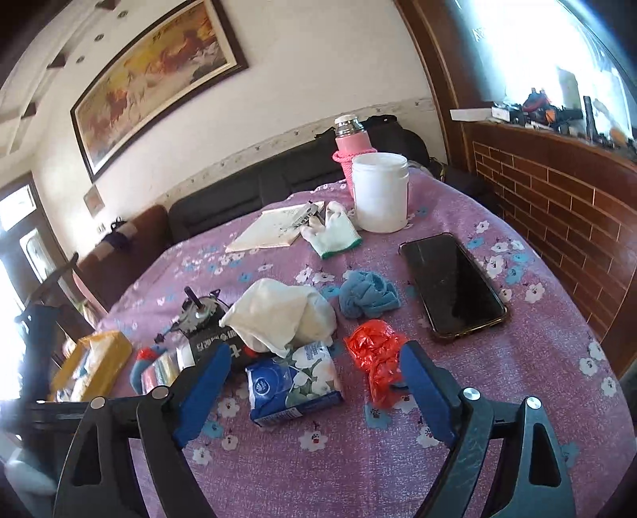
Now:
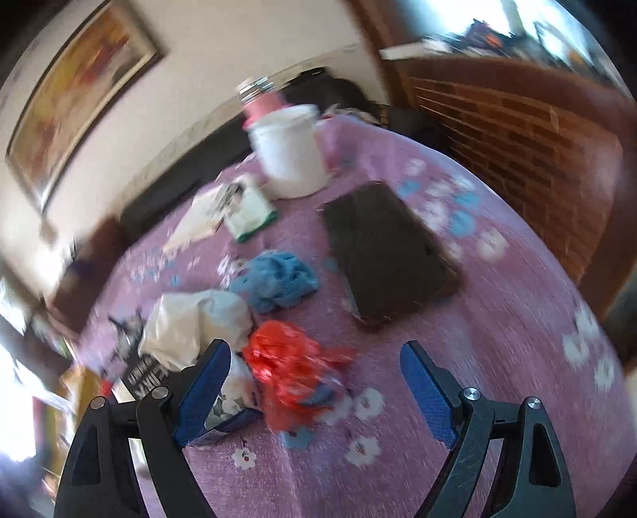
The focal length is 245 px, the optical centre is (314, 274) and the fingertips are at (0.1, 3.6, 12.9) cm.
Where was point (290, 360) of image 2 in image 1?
[392, 350]
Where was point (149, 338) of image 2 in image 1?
[240, 313]
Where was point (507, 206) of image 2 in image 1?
[547, 269]
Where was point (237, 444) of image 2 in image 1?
[307, 427]
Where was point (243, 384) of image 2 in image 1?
[336, 370]
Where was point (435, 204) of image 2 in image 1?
[496, 259]
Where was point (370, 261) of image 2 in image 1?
[444, 293]
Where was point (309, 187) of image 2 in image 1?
[391, 227]
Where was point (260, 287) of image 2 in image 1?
[358, 294]
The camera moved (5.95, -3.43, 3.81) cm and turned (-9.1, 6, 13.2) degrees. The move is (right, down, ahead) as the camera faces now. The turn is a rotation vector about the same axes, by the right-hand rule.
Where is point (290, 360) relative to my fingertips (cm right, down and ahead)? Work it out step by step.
Match in image 1: (392, 350)
Lens distortion: too large to triangulate
Depth by eye ≈ 13.6 cm
Right of the camera ≈ -1.4 cm
Down from the camera ≈ 5.0 cm
From the fingertips = (right, down, depth) - fingertips = (-1.4, 5.0, 13.6) - (0.1, 3.6, 12.9) = (-1.5, 1.4, 0.7) cm
Would closing now pinch that exact spot? maybe
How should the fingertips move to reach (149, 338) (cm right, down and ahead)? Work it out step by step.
Match in image 1: (240, 313)
Lens distortion: too large to triangulate
Depth by eye ≈ 17.2 cm
Right of the camera ≈ -14.3 cm
Down from the camera ≈ 5.5 cm
From the fingertips = (right, down, depth) - fingertips = (-14.3, 5.5, 17.2) - (0.1, 3.6, 12.9) = (-14.4, 1.9, 4.3) cm
Would closing now pinch that exact spot? no
